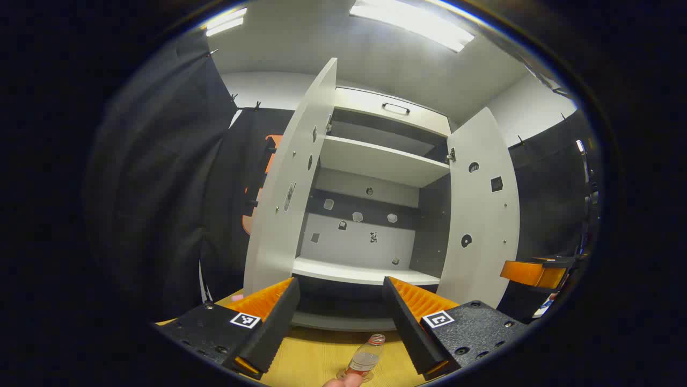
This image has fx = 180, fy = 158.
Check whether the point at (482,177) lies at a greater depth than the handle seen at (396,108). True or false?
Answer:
False
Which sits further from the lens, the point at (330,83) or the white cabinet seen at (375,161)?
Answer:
The white cabinet seen at (375,161) is more distant.
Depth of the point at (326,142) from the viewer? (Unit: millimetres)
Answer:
Somewhere near 544 millimetres.
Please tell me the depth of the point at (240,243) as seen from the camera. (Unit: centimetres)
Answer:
I'd estimate 78.7 centimetres.
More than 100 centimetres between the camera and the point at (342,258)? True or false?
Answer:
False
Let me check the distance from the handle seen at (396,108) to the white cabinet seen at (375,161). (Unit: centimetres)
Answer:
approx 26.0 centimetres
